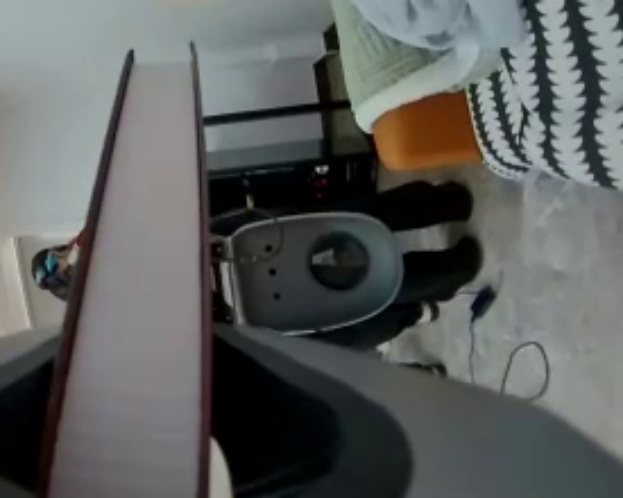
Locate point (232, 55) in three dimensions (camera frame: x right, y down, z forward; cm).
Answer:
(-40.0, -114.8, 183.5)

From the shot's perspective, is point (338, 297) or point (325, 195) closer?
point (338, 297)

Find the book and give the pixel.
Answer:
(137, 265)

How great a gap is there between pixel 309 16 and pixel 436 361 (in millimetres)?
1659

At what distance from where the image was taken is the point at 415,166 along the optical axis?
69.9 centimetres

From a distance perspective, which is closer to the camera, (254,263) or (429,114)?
(429,114)

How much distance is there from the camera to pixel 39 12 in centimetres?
73.6

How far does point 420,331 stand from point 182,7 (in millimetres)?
1738

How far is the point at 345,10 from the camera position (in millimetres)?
590

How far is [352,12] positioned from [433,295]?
3.108 ft

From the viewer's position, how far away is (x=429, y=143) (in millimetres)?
673

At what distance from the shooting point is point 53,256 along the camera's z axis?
1026mm

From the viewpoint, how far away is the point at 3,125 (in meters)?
1.618

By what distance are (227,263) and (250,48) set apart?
1.504 meters

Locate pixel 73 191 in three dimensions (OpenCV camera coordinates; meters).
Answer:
(-1.567, -0.338, 1.921)

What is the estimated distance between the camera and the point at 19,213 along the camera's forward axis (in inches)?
73.10

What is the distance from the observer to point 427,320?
160.3 centimetres
